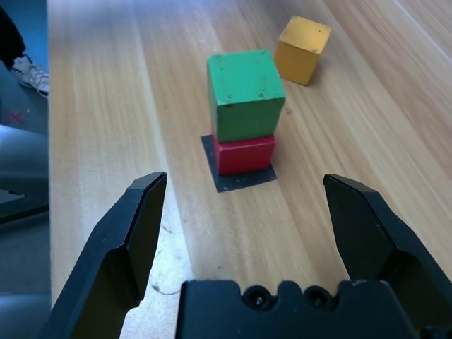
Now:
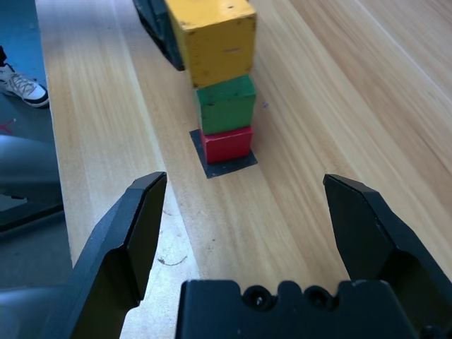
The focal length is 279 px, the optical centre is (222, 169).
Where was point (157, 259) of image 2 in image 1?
[151, 285]
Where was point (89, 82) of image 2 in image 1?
[94, 74]
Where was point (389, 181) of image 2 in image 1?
[433, 213]
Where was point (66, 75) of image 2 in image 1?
[70, 65]
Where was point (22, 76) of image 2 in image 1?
[39, 68]
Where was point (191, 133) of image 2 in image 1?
[202, 138]
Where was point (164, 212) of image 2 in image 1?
[164, 227]
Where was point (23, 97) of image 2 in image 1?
[38, 88]
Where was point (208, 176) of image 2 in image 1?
[219, 190]
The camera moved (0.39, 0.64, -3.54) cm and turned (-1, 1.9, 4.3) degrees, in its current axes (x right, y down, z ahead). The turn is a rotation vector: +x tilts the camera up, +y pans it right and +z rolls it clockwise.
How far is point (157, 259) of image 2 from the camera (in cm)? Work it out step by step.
In image 1: (151, 285)
Lens distortion: small
Corrected for the turn = (151, 285) rotated by (1, -1.9, -4.3) degrees = (150, 286)
Disparity in y = 286 - 259 = 27 px
Pixels from centre = 286 - 169 = 117 px
Depth = (focal length * move down - pixels from centre * move ahead) / disparity = (279 * 0.64 - 117 * (-3.54)) / 27 = (178.56 - (-414.18)) / 27 = 592.74 / 27 = 22.0 cm
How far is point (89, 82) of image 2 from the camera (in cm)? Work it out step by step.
In image 1: (94, 74)
Lens distortion: small
Corrected for the turn = (94, 74) rotated by (1, -1.9, -4.3) degrees = (75, 77)
Disparity in x = 75 - 89 = -14 px
Pixels from centre = 75 - 222 = -147 px
Depth = (focal length * move right - pixels from centre * move ahead) / disparity = (279 * 0.39 - (-147) * (-3.54)) / (-14) = (108.81 - 520.38) / (-14) = -411.57 / (-14) = 29.4 cm
